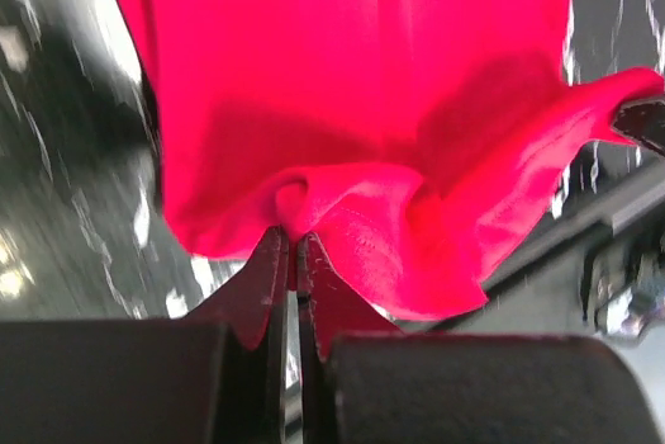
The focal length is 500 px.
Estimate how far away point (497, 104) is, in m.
0.23
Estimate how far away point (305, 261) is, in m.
0.11
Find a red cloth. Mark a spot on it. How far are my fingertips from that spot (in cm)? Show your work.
Where the fingertips would meet: at (294, 241), depth ≈ 14.9 cm
Red cloth: at (347, 32), depth ≈ 19.3 cm
Ahead = object depth - fingertip depth = 19.3 - 14.9 = 4.4 cm
Right of the fingertips ≈ 2.0 cm
Down from the fingertips ≈ -7.6 cm
Total distance = √(ahead² + right² + down²) = √(4.4² + 2.0² + (-7.6)²) = 9.0 cm
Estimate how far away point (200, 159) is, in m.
0.18
